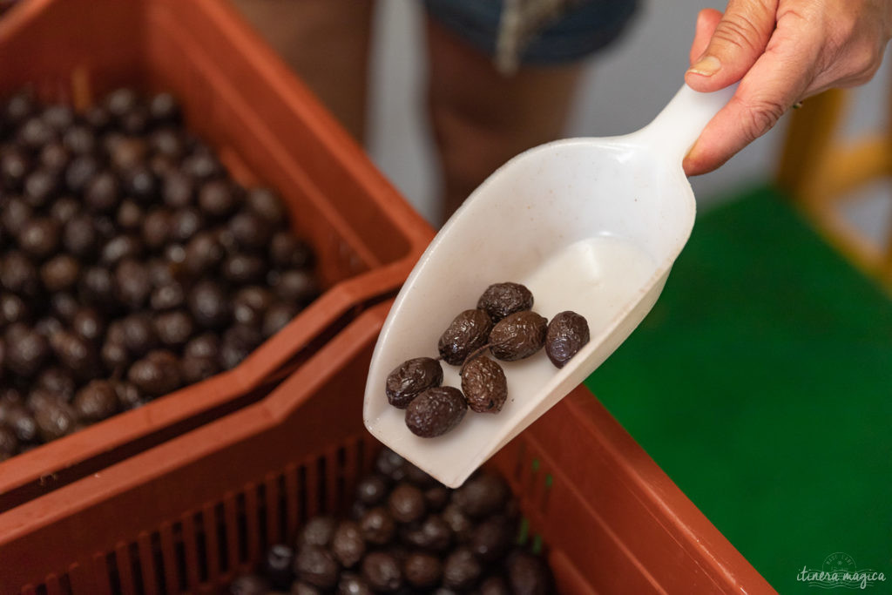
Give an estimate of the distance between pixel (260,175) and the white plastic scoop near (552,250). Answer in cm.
23.3 cm or so.
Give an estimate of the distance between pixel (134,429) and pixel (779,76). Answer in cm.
28.5 cm or so.
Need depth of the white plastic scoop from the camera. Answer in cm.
I'd estimate 54.2 cm.
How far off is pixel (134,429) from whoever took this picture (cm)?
That's 51.1 cm.
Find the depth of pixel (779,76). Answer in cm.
I'd estimate 49.7 cm.
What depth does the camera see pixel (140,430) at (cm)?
Depth: 51.1 cm.
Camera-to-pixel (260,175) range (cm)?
Looks like 71.7 cm.
